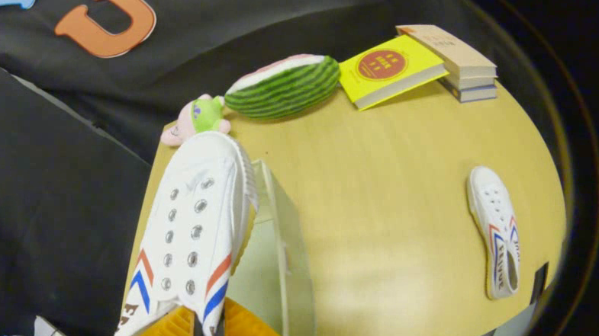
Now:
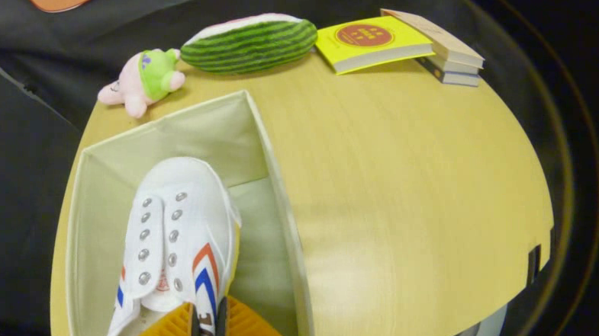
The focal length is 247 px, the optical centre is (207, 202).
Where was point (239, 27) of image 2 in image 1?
[267, 77]
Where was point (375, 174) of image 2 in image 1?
[382, 207]
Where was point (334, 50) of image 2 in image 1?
[355, 86]
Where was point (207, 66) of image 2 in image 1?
[248, 113]
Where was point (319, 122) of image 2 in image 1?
[340, 162]
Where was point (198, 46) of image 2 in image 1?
[236, 96]
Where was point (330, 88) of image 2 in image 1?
[352, 125]
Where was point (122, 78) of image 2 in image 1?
[179, 125]
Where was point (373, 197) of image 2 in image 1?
[377, 228]
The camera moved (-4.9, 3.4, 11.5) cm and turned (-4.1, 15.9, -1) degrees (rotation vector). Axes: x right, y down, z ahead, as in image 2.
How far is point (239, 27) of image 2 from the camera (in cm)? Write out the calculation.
Match in image 1: (267, 77)
Lens distortion: too large to triangulate
Depth by eye ≈ 33.9 cm
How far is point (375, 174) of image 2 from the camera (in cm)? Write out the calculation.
Match in image 1: (382, 207)
Lens distortion: too large to triangulate
Depth by eye ≈ 28.8 cm
